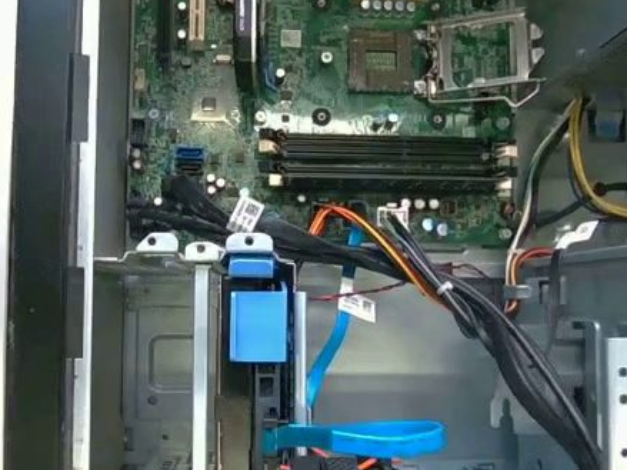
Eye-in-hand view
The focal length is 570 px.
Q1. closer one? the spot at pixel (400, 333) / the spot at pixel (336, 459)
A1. the spot at pixel (336, 459)

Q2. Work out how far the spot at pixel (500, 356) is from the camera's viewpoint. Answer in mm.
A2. ~271 mm

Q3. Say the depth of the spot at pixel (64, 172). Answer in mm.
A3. ~191 mm

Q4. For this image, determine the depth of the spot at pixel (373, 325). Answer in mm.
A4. ~373 mm

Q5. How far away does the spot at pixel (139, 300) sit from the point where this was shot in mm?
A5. ~355 mm

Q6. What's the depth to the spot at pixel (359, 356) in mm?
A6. ~370 mm

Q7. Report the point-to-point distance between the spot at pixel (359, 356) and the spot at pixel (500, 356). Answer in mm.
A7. ~117 mm

